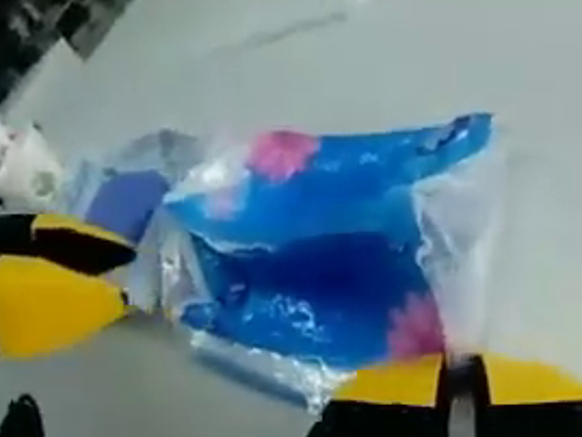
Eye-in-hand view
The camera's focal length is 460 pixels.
the spot at [195, 128] to the spot at [78, 182] straight line (mm) = 141
nearest pick (the spot at [78, 182], the spot at [418, 104]) = spot at [418, 104]
depth reading for the spot at [522, 334] (mm) = 115
the spot at [509, 228] camera depth (mm) = 132
more distant of the spot at [319, 325] / the spot at [195, 128] = spot at [195, 128]
the spot at [539, 91] distance to camera (mm) = 146
the spot at [509, 228] / the spot at [539, 91] distance (mm) = 58
